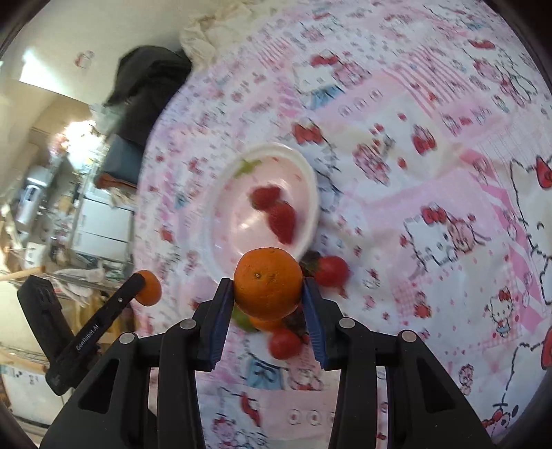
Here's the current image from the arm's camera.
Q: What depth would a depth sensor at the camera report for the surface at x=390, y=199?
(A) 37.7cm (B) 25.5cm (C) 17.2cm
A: (C) 17.2cm
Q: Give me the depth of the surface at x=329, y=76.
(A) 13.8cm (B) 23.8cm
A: (B) 23.8cm
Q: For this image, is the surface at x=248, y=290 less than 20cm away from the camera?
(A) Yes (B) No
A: (A) Yes
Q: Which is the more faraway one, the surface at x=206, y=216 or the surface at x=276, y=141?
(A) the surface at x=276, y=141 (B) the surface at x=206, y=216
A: (B) the surface at x=206, y=216
